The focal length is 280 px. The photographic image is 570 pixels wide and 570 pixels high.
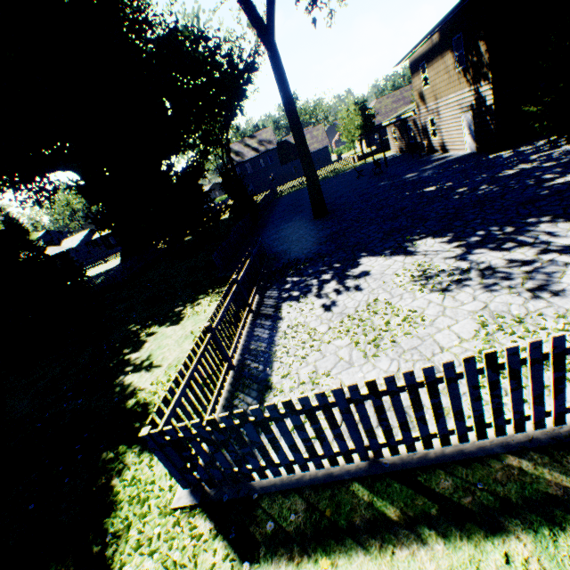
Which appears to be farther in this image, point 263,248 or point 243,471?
point 263,248

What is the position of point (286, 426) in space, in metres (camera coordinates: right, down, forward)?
(0.02, 1.66, 3.35)

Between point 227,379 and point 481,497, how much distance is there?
450 cm

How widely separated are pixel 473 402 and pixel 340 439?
4.93 ft

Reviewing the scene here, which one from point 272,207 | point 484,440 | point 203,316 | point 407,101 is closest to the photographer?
point 484,440

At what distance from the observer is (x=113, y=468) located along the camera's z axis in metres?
5.06

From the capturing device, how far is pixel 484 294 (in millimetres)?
5496

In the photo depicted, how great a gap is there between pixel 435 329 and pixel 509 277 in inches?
81.2

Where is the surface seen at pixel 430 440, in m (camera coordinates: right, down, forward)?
(1.68, 1.79, 3.29)

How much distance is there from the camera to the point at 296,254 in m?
12.4

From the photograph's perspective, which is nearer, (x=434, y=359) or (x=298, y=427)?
(x=298, y=427)

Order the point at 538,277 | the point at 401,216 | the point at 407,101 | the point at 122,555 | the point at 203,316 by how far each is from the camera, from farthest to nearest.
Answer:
the point at 407,101 > the point at 401,216 > the point at 203,316 > the point at 538,277 > the point at 122,555

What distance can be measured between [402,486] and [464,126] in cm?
2071

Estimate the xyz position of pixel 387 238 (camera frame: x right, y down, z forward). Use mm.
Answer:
(3607, -1639, 9992)

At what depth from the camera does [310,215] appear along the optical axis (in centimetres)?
1891

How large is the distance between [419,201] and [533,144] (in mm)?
6927

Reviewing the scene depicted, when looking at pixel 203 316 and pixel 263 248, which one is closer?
pixel 203 316

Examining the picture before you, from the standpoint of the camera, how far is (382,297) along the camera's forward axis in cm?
677

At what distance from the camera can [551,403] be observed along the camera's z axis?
2.97 m

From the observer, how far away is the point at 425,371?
9.49ft

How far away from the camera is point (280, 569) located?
2.95 metres

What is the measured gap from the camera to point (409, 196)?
543 inches

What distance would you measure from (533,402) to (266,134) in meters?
65.7
